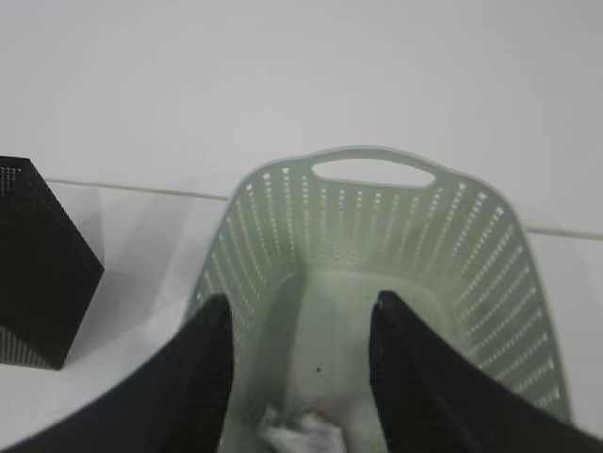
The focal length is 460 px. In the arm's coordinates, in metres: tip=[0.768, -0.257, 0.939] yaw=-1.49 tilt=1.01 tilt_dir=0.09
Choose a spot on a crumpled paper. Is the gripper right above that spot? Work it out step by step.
Crumpled paper: pixel (301, 436)
Where the gripper would land: (302, 415)
Gap right in the image: about -0.001 m
Gap up in the image: about -0.010 m
Image right, in the arm's axes = (cos(yaw), sin(yaw)) = (cos(-1.49), sin(-1.49)) = (0.081, -0.997)
Image up, in the arm's axes = (-sin(yaw), cos(yaw)) = (0.997, 0.081)
Move = gap right * image right + gap up * image up = -0.001 * (0.081, -0.997) + (-0.010) * (0.997, 0.081) = (-0.010, 0.000) m
Target = tip + move = (0.768, -0.257) + (-0.010, 0.000) = (0.758, -0.257) m
Length of the move = sqrt((-0.010)^2 + 0.000^2) = 0.010 m
Lined up (within 0.02 m)? 0.010 < 0.02, so yes
